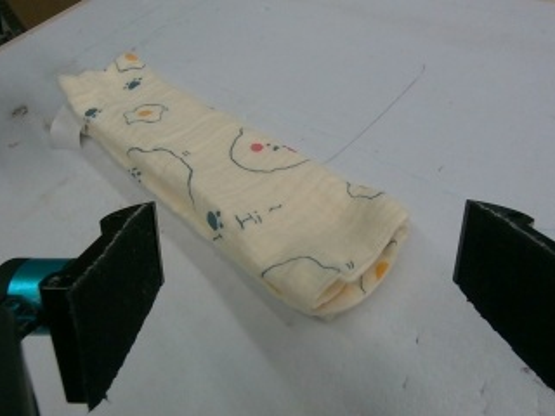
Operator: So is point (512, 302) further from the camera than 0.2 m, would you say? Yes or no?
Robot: No
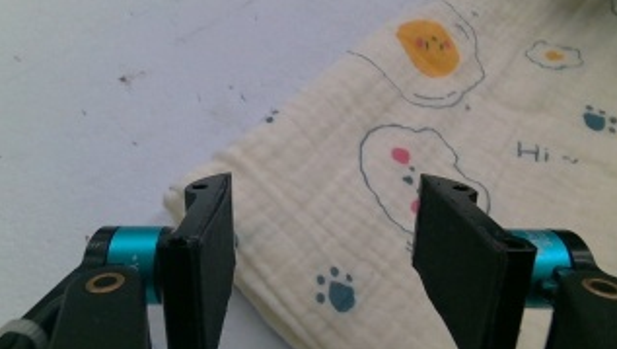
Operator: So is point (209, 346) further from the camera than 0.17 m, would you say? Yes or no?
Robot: No
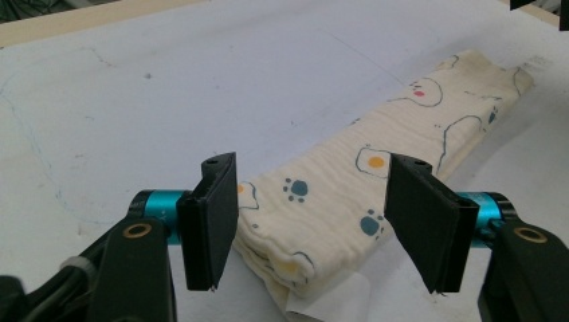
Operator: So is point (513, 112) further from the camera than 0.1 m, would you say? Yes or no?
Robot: Yes
